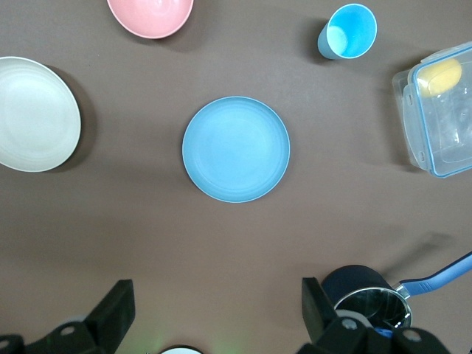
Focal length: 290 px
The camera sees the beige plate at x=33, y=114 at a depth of fifty-one centimetres.
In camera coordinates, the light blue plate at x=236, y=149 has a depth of fifty-five centimetres.
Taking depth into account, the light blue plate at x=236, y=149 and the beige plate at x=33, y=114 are thirty-seven centimetres apart.
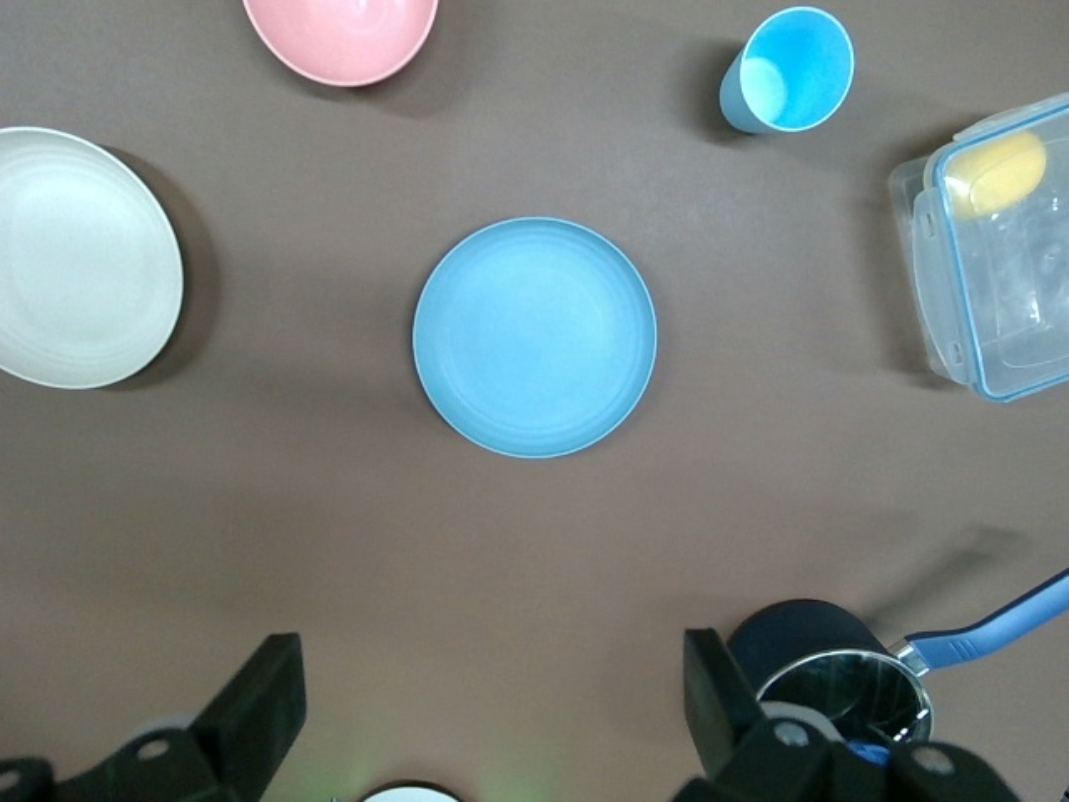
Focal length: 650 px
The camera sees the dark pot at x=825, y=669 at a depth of fifty-nine centimetres.
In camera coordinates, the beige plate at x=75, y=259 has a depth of fifty-one centimetres.
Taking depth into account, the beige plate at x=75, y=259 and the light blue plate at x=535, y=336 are thirty-seven centimetres apart.
